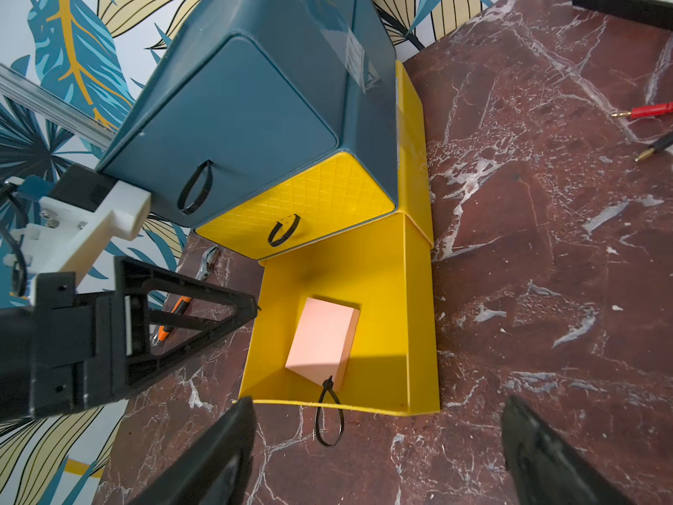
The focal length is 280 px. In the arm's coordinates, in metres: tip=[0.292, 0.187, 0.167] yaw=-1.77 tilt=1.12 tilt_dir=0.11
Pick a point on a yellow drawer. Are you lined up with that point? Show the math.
Yellow drawer: pixel (334, 195)
Where the gripper would land if lowered vertically: (494, 428)
Error right in the picture ≈ -0.055 m
Error up in the picture ≈ 0.137 m
Picture right, in the arm's axes = (cos(yaw), sin(yaw)) = (cos(-1.77), sin(-1.77)) = (-0.198, -0.980)
Picture up, in the arm's axes = (-sin(yaw), cos(yaw)) = (0.980, -0.198)
Move = error right × picture right + error up × picture up = -0.055 × (-0.198, -0.980) + 0.137 × (0.980, -0.198) = (0.145, 0.027) m
Target = tip + move = (0.292, 0.187) + (0.145, 0.027) = (0.437, 0.214) m
Length of the move = √(0.145² + 0.027²) = 0.147 m
Lined up (within 0.02 m)? 0.147 ≥ 0.02, so no
